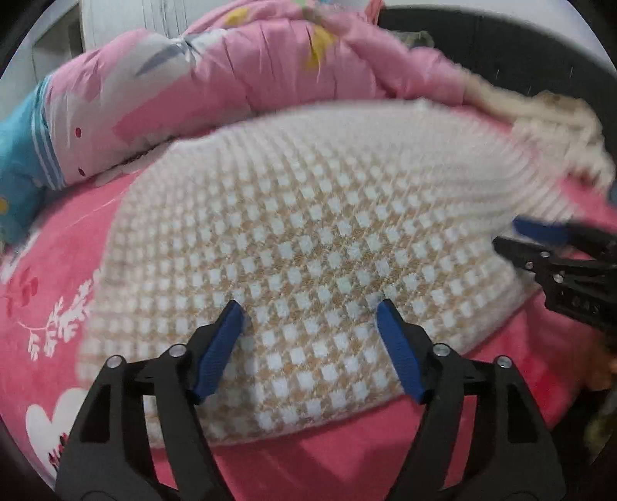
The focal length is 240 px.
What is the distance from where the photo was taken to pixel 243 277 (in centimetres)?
12.1

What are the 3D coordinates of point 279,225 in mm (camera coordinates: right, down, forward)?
(-18, -12, 136)

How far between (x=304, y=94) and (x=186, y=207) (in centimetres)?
31.6

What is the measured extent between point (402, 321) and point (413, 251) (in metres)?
0.051

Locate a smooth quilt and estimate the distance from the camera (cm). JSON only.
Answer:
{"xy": [251, 66], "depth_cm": 28.5}

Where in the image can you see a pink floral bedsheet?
[58,308]

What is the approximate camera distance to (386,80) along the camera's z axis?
0.365m

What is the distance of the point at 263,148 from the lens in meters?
0.175

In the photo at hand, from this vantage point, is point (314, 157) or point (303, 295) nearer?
point (303, 295)

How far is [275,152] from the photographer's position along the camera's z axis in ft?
0.559

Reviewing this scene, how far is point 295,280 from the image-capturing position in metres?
0.120

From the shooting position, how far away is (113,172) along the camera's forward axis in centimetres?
32.0

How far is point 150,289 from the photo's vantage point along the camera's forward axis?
0.117 meters

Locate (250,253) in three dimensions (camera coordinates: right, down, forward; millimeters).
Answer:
(-33, 5, 128)

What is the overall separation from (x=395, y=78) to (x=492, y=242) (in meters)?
0.399

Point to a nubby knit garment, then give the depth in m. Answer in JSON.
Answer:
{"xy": [309, 247], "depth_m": 0.129}

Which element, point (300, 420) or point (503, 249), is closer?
point (300, 420)

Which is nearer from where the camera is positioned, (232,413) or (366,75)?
(232,413)

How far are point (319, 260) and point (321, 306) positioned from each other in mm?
25

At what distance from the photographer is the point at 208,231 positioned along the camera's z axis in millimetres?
136
